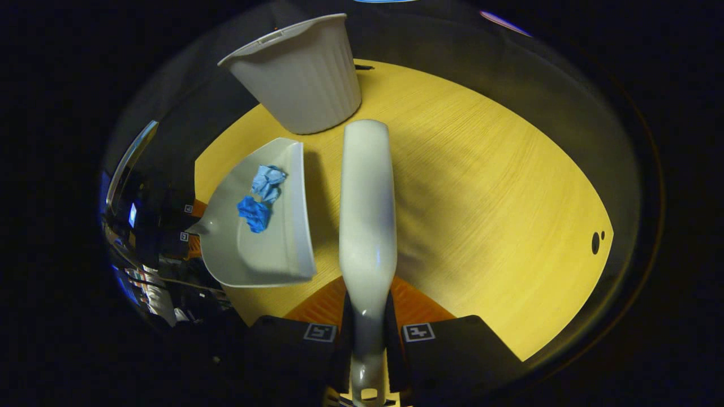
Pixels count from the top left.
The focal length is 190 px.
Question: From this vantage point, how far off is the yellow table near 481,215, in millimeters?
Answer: 174

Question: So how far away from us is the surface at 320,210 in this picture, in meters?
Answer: 0.217

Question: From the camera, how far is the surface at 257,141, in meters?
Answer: 0.285

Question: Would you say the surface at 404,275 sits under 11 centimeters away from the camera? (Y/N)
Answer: N

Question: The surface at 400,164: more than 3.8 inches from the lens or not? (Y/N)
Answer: Y

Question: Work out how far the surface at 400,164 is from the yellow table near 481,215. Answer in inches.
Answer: 4.7

